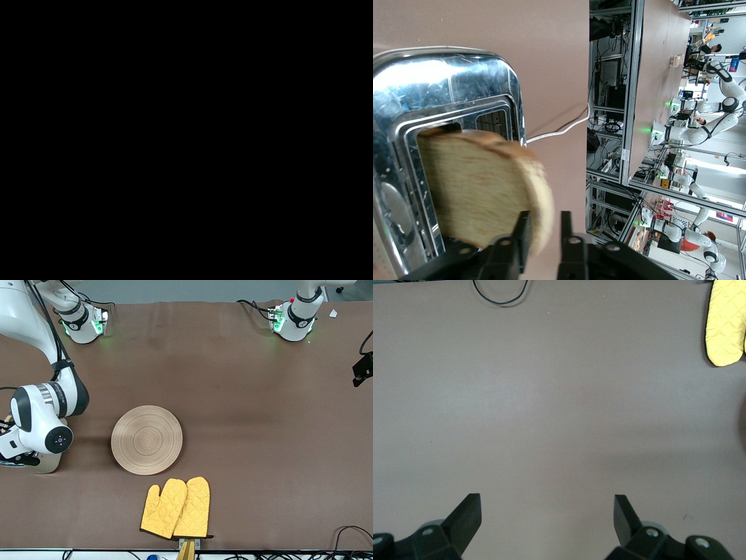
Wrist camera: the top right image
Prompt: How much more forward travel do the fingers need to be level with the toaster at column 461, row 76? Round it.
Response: 3 cm

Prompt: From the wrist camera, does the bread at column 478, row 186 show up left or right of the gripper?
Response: left

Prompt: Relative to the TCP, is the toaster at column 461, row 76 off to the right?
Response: no

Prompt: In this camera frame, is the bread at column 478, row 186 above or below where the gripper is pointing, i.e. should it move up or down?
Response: up

